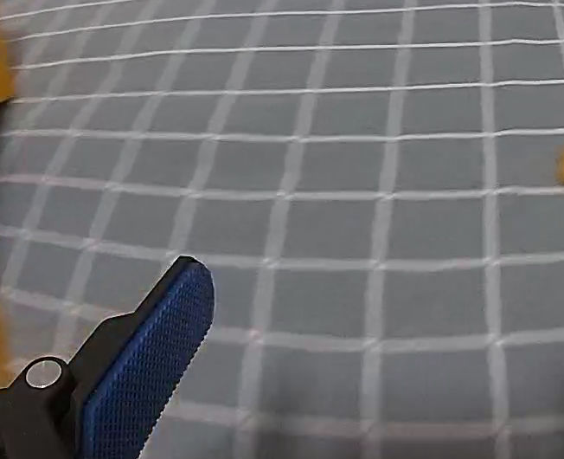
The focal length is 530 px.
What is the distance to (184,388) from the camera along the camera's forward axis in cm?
22.6

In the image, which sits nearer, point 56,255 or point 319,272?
point 319,272

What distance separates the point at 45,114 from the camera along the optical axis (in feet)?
1.130

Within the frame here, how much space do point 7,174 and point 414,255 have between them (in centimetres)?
26.0

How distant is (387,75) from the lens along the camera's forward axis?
293 millimetres

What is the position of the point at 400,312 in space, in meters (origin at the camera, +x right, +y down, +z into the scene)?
(0.048, 0.035, 0.219)

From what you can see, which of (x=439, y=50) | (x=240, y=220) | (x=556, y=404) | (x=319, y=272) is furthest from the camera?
(x=439, y=50)

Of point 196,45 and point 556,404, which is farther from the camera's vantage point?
point 196,45

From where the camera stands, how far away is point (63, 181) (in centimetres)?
30.4

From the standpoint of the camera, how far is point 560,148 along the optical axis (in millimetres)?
238

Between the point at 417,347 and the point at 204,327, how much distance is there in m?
0.118

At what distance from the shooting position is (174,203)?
0.278m

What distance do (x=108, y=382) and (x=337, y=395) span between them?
0.141 metres

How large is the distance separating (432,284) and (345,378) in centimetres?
5.5

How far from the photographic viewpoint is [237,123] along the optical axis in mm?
299

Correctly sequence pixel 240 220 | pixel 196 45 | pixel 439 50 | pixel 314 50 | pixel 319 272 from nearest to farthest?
pixel 319 272
pixel 240 220
pixel 439 50
pixel 314 50
pixel 196 45

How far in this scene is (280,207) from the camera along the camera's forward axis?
26.2 cm

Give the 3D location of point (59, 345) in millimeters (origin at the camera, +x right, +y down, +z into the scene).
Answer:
(-115, 62, 250)

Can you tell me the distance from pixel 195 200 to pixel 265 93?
7.9cm

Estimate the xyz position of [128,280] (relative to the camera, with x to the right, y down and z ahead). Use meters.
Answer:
(-0.078, 0.027, 0.260)

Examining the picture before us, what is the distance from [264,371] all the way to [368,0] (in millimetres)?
251

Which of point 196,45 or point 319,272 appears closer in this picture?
point 319,272

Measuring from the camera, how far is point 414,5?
0.321 meters
